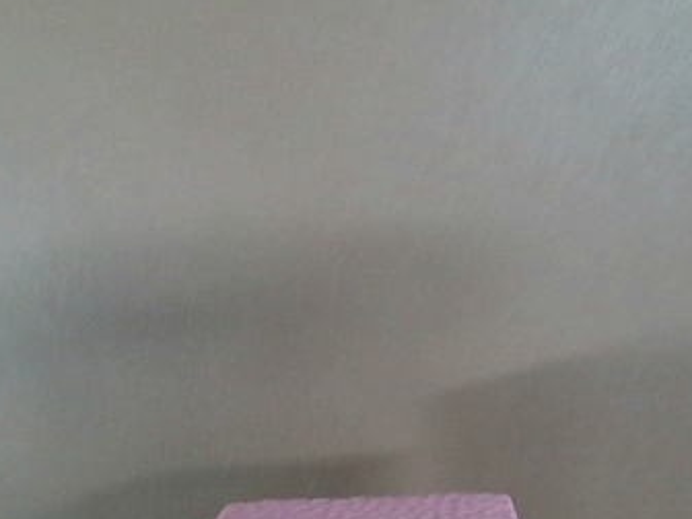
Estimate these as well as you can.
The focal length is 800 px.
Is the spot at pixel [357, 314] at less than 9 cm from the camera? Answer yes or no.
no

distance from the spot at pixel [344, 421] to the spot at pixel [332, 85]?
It comes to 9.5 cm.

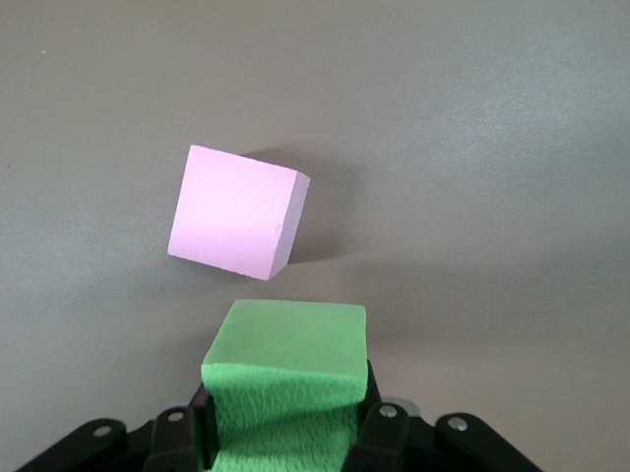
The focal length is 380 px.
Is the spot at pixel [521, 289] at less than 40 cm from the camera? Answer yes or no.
yes

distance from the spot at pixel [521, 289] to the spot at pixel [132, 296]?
It comes to 26.8 cm.

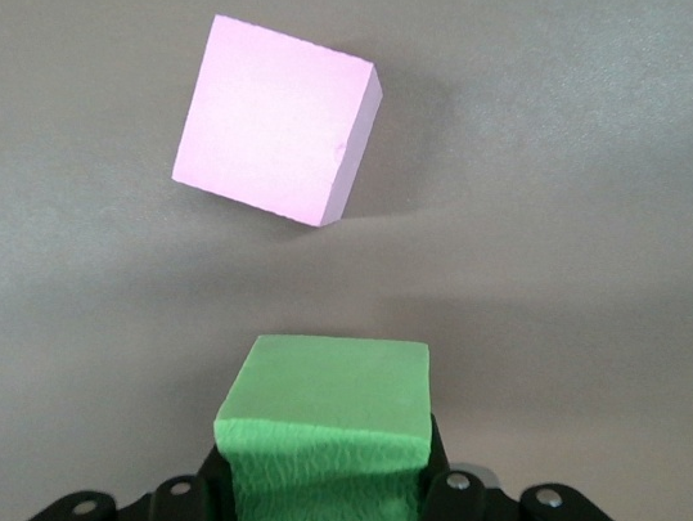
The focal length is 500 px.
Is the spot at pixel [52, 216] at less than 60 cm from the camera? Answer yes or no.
yes

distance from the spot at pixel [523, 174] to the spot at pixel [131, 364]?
It comes to 21.8 cm.

